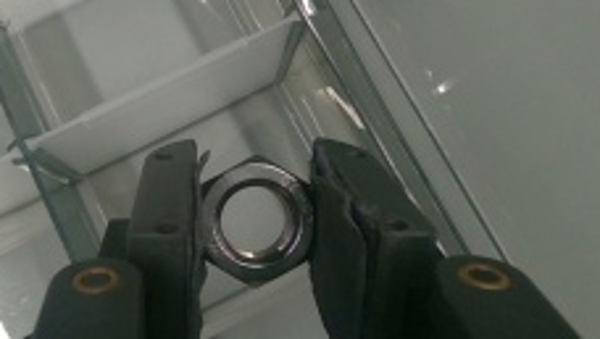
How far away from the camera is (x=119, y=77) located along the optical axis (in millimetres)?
155

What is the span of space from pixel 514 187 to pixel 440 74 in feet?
0.12

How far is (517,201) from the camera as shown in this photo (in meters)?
0.16

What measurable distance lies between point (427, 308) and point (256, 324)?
0.262 ft

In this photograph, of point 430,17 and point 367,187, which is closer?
point 367,187

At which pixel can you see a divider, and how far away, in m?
[161,103], 0.126 m

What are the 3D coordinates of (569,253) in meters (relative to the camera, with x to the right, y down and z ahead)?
(0.069, 0.022, 0.163)

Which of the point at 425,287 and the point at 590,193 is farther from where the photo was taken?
the point at 590,193

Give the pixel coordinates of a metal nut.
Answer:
(253, 219)

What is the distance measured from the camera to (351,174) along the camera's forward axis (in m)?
0.09

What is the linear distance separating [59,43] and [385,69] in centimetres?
9.0

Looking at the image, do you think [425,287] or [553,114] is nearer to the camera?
[425,287]

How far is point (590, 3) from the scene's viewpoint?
17.6 centimetres

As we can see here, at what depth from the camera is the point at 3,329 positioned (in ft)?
0.46

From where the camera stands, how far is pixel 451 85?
0.16 meters

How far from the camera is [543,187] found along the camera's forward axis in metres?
0.17

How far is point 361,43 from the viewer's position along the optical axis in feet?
0.48

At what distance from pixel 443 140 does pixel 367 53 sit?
1.33 inches

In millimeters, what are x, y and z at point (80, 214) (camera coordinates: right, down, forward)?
(-57, 12, 143)
